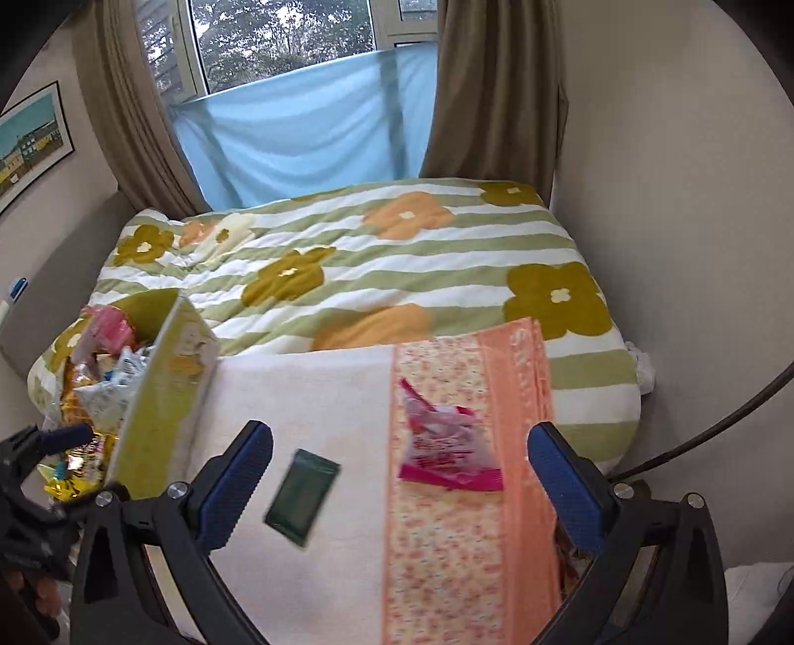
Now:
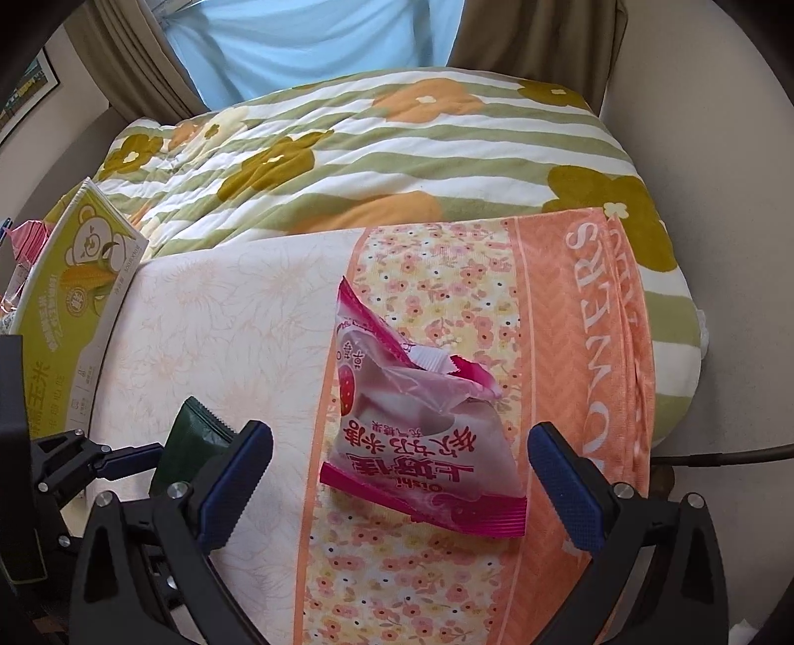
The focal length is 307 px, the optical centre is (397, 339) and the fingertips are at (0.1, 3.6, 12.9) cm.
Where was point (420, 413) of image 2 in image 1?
[446, 430]
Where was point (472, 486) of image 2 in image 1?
[474, 465]
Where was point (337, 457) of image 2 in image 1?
[408, 460]
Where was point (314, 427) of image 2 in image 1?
[387, 454]
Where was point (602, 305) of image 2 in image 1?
[528, 374]
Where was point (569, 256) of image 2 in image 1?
[511, 350]
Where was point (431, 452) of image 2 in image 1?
[453, 445]
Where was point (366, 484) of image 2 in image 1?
[425, 471]
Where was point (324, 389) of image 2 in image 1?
[390, 434]
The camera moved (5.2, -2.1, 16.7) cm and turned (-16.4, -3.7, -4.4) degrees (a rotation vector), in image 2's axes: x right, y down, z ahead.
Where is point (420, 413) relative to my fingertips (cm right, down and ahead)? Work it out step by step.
In image 1: (446, 430)
Lens distortion: small
With the camera's turn undone = (446, 430) rotated by (16.4, 3.7, 4.4) degrees = (460, 344)
Disparity in y = 344 - 413 = -69 px
Pixels from centre = 344 - 339 = 5 px
Depth = (focal length × move down - pixels from centre × move ahead) / disparity = (307 × (-2.1) - 5 × 16.7) / (-69) = (-644.7 - 83.5) / (-69) = -728.2 / (-69) = 10.6 cm
Right of the camera = (x - centre x) × depth / focal length = (420 - 397) × 10.6 / 307 = 0.8 cm
Down from the camera = (y - centre y) × depth / focal length = (413 - 339) × 10.6 / 307 = 2.6 cm
Offset = (right, down, depth) - fingertips = (0.8, 2.6, 10.6) - (0.1, 3.6, 12.9) = (0.7, -1.0, -2.3) cm
Between the fingers? maybe
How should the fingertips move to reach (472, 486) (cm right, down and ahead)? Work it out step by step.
In image 1: (474, 465)
Lens distortion: large, but it mostly cancels out here
With the camera's turn undone = (474, 465) rotated by (16.4, 3.7, 4.4) degrees = (483, 378)
Disparity in y = 378 - 486 = -108 px
Pixels from centre = 378 - 339 = 39 px
Depth = (focal length × move down - pixels from centre × move ahead) / disparity = (307 × (-2.1) - 39 × 16.7) / (-108) = (-644.7 - 651.3) / (-108) = -1296 / (-108) = 12.0 cm
Right of the camera ≈ 3.3 cm
Down from the camera ≈ 6.5 cm
Offset = (right, down, depth) - fingertips = (3.3, 6.5, 12.0) - (0.1, 3.6, 12.9) = (3.2, 2.9, -0.9) cm
Between the fingers? no
